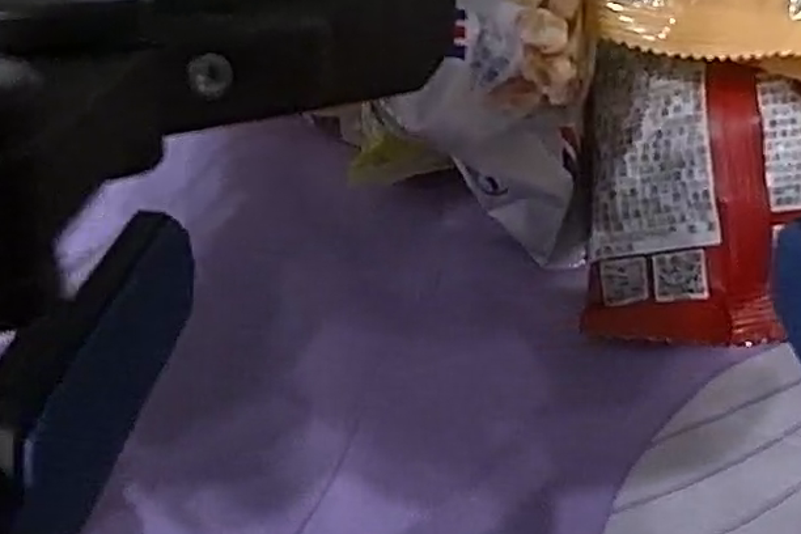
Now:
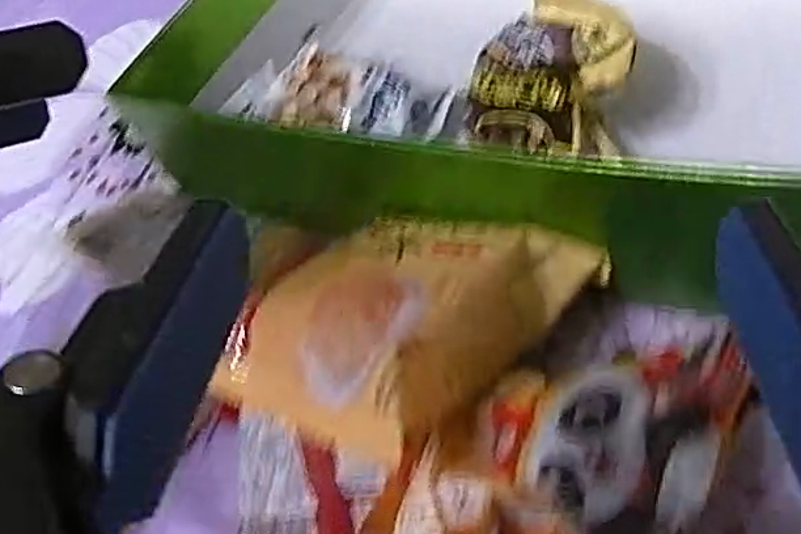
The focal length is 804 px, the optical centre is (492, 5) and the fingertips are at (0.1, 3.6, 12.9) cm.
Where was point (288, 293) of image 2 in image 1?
out of view
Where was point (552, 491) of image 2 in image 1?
out of view
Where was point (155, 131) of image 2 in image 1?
out of view
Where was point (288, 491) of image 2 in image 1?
[680, 210]
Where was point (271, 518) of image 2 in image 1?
[644, 253]
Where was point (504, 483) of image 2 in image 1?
out of view
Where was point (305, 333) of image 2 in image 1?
out of view
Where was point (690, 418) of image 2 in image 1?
out of view
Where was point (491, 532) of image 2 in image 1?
out of view
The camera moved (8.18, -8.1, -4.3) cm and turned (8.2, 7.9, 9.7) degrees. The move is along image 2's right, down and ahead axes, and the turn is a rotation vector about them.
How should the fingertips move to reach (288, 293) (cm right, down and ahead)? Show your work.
In image 1: out of view, so can't triangulate
Depth ≈ 20.1 cm
Right of the camera ≈ -5.5 cm
Down from the camera ≈ 7.7 cm
Offset = (right, down, depth) - fingertips = (-5.5, 7.7, 20.1) - (0.1, 3.6, 12.9) = (-5.6, 4.1, 7.2) cm
Would closing now pinch that exact spot? no
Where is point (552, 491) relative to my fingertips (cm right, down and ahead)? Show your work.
In image 1: out of view, so can't triangulate
Depth ≈ 14.8 cm
Right of the camera ≈ 1.3 cm
Down from the camera ≈ 10.3 cm
Offset = (right, down, depth) - fingertips = (1.3, 10.3, 14.8) - (0.1, 3.6, 12.9) = (1.2, 6.7, 1.9) cm
Would closing now pinch that exact spot? no
